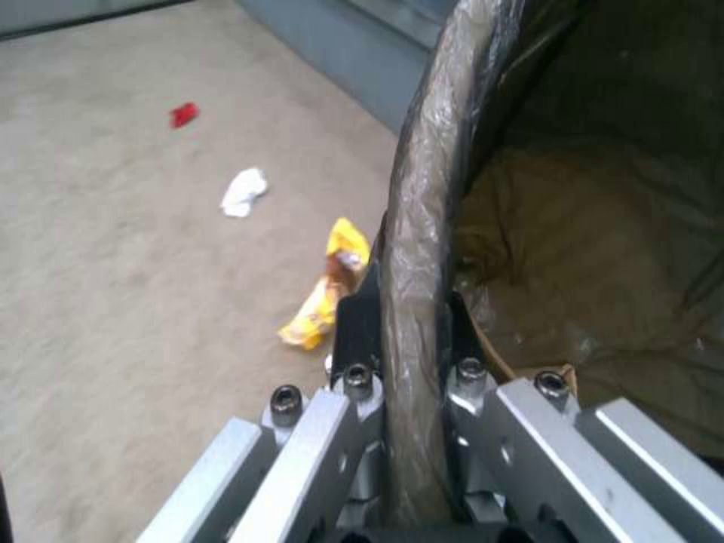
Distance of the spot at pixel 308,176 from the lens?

The depth is 29.0 in.

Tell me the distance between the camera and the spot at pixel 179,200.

Around 27.2 in.

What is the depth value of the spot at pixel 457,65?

Somewhere near 4.3 in.

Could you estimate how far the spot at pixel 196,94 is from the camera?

Its depth is about 36.4 in.

